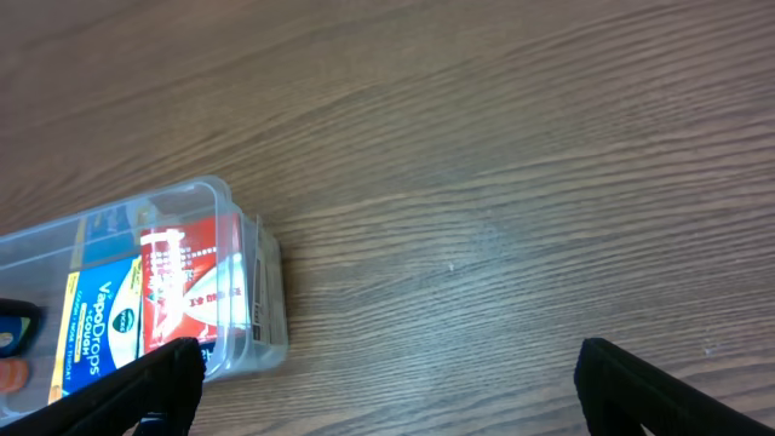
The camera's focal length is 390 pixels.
1. gripper pushed 10 inches where it points... still short of the container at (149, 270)?
no
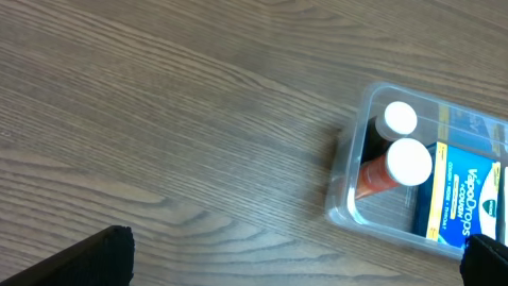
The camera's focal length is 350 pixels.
2. gripper pushed 6 inches where it points... still short of the container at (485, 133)?
yes
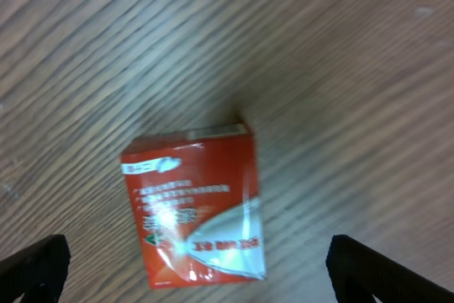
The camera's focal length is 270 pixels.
3. gripper pushed 0.9 inches where it points... still short of the red box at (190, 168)?
yes
